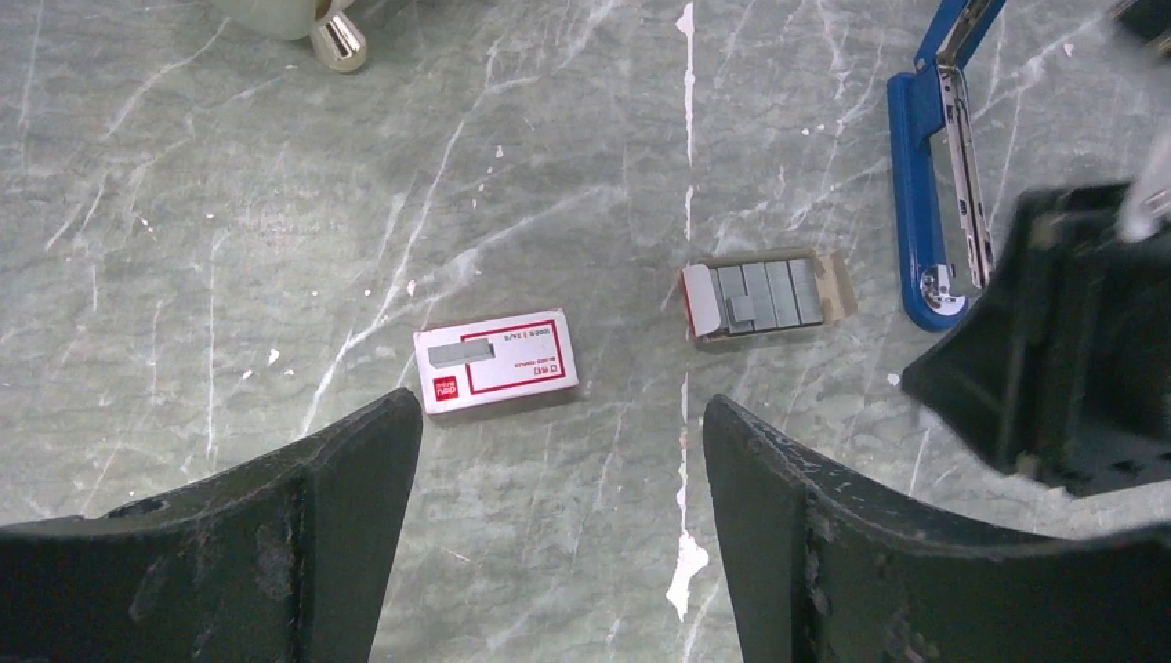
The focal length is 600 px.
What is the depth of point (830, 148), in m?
0.338
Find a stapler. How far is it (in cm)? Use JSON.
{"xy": [913, 207], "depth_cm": 32.9}
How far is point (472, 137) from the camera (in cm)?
30.1
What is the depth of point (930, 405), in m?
0.263
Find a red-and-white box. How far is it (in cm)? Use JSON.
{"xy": [495, 358], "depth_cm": 26.7}
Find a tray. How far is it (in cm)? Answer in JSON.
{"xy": [764, 294], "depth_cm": 30.7}
